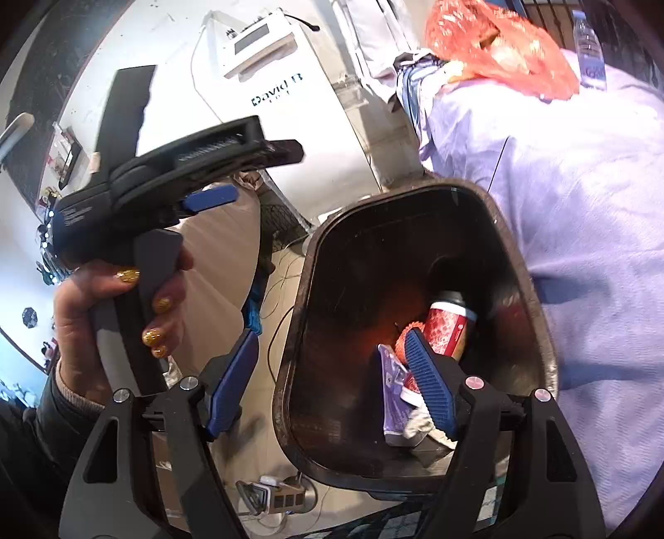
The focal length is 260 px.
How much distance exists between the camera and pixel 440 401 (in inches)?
2.93

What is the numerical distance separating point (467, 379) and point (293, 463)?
140 millimetres

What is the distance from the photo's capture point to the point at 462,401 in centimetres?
6.8

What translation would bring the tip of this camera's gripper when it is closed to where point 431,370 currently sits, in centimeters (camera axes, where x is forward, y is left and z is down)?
(-4.3, -3.6, 0.2)

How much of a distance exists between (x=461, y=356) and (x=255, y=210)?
3.971 ft

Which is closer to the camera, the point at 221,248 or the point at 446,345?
the point at 446,345

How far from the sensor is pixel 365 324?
37.1 centimetres

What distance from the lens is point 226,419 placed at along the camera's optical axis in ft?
0.236

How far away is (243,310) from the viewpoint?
3.650ft

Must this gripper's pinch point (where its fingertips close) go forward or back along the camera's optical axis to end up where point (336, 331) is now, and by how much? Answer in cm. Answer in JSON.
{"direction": "forward", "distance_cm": 16.2}

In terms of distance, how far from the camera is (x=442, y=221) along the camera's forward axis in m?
0.297

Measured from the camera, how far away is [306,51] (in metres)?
0.644

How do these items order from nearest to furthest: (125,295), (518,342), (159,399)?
(159,399) → (125,295) → (518,342)

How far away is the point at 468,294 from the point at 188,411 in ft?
1.231

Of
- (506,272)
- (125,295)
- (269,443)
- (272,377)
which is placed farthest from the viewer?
(272,377)

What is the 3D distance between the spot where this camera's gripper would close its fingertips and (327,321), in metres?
0.151

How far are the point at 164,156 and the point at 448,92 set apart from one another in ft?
1.588

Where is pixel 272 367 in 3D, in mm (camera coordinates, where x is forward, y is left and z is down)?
(980, 248, 405)

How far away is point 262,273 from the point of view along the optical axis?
4.383 feet

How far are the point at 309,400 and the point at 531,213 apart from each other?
0.266 meters

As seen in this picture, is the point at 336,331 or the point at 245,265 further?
the point at 245,265

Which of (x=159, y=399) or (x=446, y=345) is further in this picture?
(x=446, y=345)

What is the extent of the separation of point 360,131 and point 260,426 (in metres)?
1.441

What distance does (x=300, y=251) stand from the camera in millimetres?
1409

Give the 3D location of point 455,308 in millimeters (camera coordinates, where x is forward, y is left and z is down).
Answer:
(347, -182, 59)

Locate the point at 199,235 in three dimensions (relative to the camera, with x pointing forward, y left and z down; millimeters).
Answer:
(888, 514, -131)

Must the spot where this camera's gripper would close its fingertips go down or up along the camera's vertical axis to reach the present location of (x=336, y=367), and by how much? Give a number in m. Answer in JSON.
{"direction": "down", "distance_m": 0.073}
